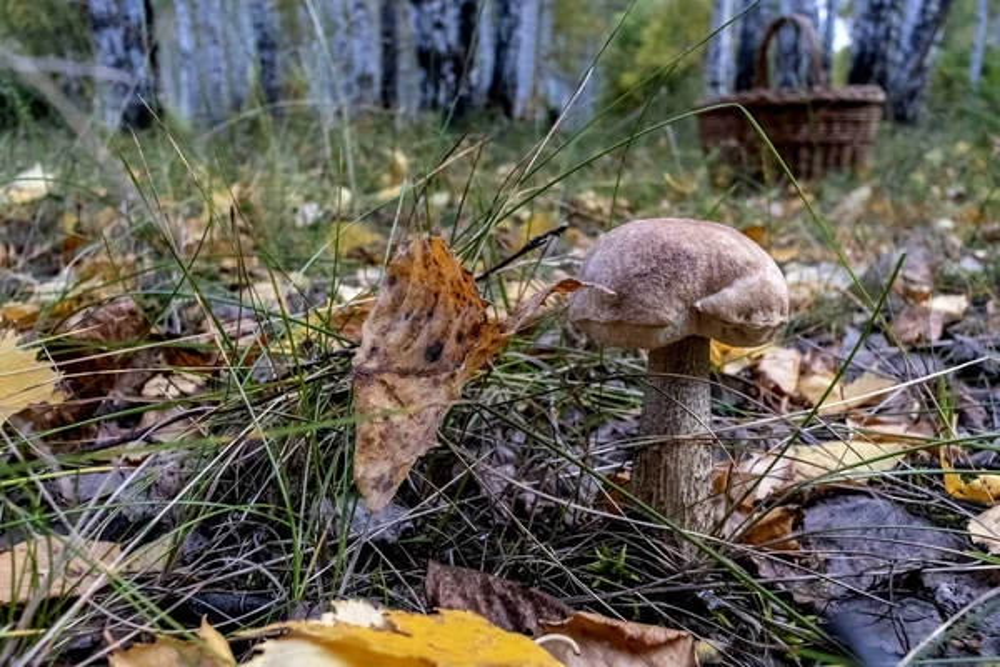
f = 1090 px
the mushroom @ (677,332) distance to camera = 0.343 meters
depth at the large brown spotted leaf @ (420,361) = 0.333 meters
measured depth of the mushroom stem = 0.377 meters
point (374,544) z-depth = 0.348 meters
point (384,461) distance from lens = 0.315 meters
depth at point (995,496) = 0.387 meters
